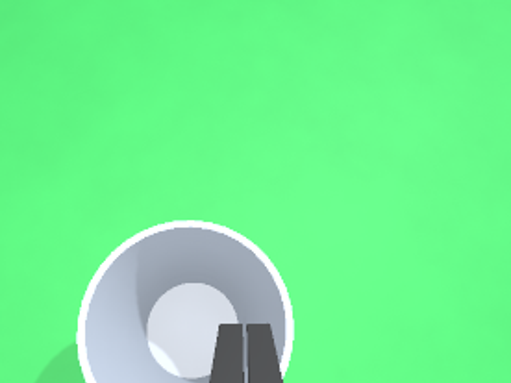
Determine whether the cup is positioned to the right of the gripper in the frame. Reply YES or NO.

NO

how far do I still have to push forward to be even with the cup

10.7cm

